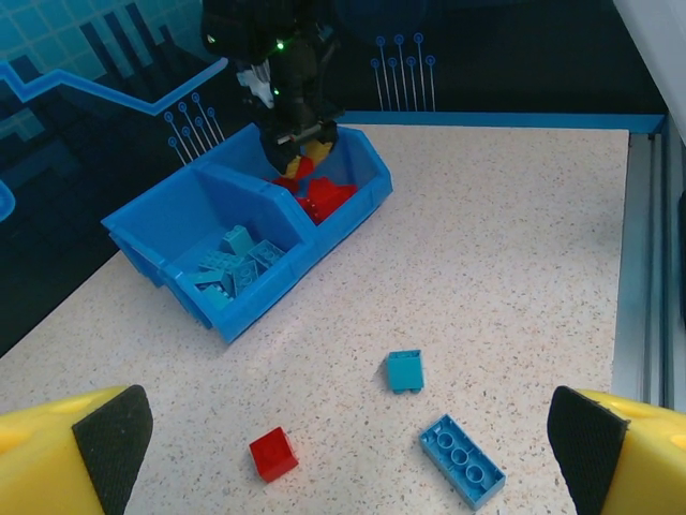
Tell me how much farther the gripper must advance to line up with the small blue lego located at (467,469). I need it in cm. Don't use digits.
fourteen centimetres
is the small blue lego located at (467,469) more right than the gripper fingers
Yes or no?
yes
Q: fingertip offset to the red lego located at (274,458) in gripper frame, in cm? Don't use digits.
left six centimetres, down twenty-four centimetres and forward seventeen centimetres
